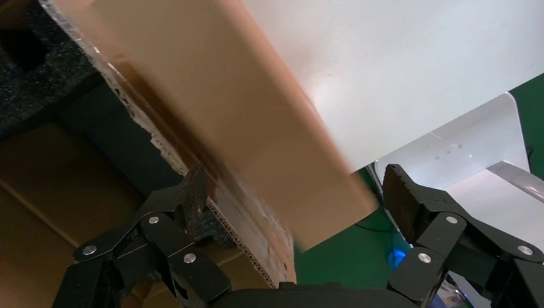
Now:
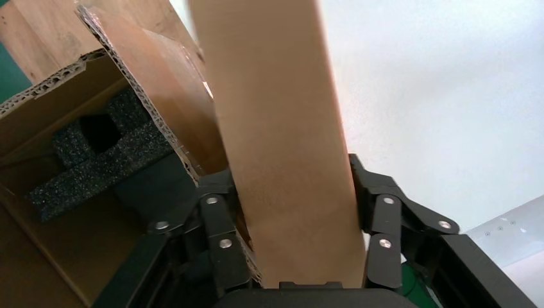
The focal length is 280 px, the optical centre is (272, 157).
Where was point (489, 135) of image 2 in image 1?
[429, 52]
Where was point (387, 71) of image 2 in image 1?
out of view
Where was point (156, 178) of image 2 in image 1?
[101, 102]
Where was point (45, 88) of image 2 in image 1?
out of view
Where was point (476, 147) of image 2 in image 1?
[417, 65]
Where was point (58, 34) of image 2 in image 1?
out of view
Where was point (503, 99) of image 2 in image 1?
[444, 14]
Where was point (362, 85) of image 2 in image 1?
out of view
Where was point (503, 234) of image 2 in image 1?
[450, 157]
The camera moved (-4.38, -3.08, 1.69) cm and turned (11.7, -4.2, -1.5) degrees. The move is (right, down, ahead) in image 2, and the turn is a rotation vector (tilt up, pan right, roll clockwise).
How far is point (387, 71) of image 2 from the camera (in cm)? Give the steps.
In image 1: out of view, so can't triangulate
Estimated depth ~ 35.2 cm
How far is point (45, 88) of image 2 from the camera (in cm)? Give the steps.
In image 1: out of view, so can't triangulate
Estimated depth ~ 15.8 cm
